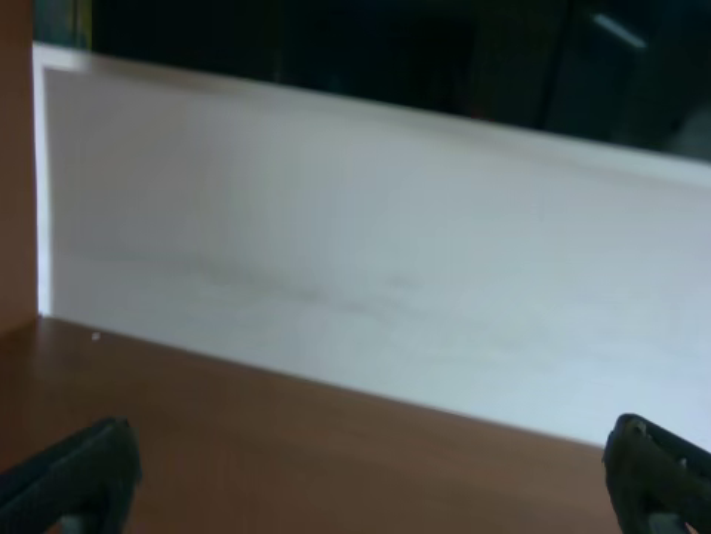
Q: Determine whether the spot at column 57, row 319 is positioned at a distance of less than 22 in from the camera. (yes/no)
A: No
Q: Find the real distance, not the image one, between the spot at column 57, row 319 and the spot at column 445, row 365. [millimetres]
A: 583
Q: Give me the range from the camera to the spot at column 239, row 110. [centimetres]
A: 62.6
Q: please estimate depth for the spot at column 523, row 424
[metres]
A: 0.656
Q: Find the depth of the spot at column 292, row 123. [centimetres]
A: 61.7
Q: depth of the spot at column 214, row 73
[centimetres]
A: 73.1
